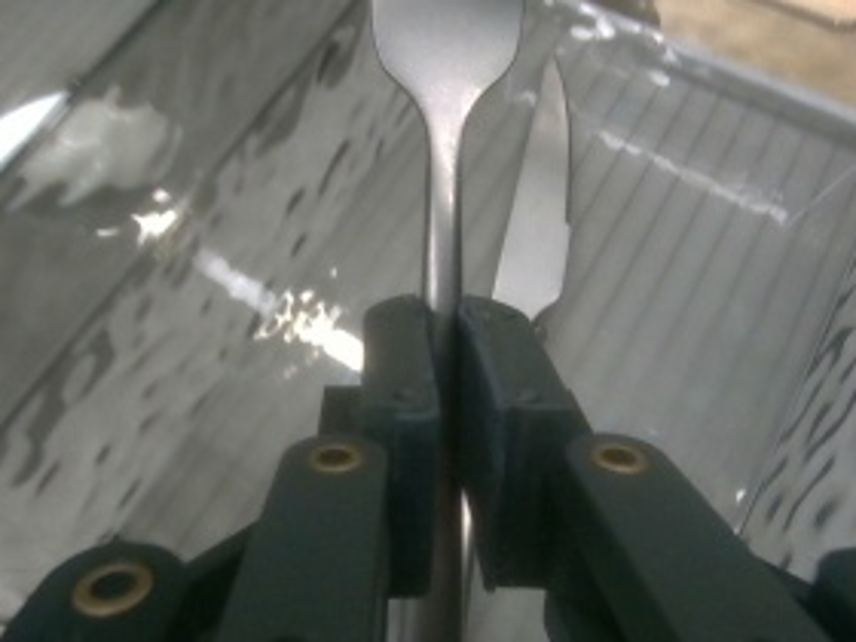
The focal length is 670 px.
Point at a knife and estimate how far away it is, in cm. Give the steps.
Location: (536, 236)
Edges: (519, 186), (570, 198)
Size in the image = sqrt((570 - 519)^2 + (198 - 186)^2) = 52 px
Physical size: about 1.7 cm
Distance from the camera = focal length * physical size / size in the image = 670 * 1.7 / 52 = 21.9 cm
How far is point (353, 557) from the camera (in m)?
0.052
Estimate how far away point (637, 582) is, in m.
0.052
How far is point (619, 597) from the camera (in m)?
0.055
